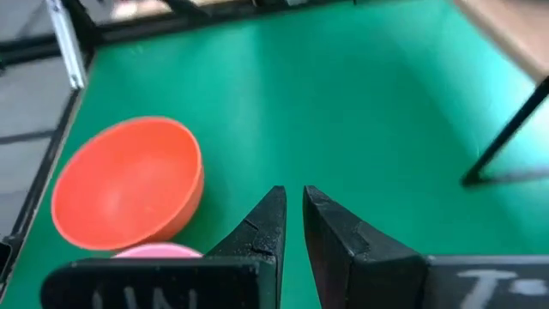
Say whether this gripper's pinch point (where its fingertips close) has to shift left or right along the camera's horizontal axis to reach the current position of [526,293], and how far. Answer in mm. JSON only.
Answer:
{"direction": "right", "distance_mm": 22}

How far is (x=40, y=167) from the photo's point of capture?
405 millimetres

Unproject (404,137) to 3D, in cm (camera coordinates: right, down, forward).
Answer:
(16.8, -2.1, 35.3)

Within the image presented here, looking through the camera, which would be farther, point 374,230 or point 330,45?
point 330,45

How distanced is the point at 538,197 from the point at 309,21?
0.44 meters

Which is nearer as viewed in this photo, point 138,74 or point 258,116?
point 258,116

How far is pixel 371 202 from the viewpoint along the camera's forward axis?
30.8cm

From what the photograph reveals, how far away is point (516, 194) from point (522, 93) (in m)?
0.16

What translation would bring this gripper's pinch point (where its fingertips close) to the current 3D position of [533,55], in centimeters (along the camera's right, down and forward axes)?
(18.2, -9.2, 9.4)

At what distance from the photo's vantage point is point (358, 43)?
0.48m

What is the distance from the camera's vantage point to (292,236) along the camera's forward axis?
298 millimetres

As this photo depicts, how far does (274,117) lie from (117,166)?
0.21 metres

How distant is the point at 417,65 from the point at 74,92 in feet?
1.94

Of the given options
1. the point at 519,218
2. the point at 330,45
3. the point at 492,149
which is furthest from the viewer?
the point at 330,45

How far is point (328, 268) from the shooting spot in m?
0.08

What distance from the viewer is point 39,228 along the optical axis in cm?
34.1

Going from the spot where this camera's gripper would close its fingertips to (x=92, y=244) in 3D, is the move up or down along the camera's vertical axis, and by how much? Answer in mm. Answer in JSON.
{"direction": "down", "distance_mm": 62}

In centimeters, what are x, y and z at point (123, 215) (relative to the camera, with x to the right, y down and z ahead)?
(-17.6, 7.1, 32.5)

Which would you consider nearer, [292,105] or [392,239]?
[392,239]

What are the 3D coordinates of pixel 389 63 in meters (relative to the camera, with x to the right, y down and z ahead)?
(0.184, -0.143, 0.436)

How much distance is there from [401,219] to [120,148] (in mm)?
329

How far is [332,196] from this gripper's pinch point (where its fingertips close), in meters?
0.22

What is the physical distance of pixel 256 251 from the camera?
60 mm

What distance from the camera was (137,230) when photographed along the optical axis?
0.31m

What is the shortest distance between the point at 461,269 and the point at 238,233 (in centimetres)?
4.6

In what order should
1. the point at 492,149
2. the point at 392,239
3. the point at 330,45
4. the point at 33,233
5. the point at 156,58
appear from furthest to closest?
1. the point at 156,58
2. the point at 330,45
3. the point at 33,233
4. the point at 492,149
5. the point at 392,239

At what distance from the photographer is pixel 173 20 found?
58.3 cm
